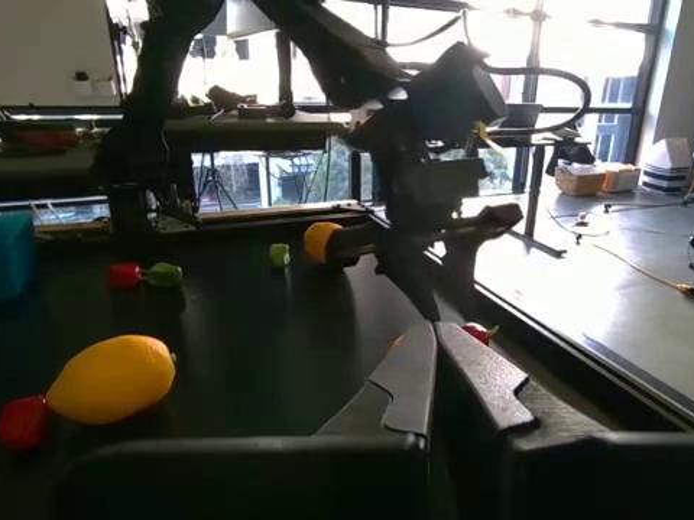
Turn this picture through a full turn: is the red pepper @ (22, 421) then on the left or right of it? left
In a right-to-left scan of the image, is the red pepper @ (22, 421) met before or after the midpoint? after
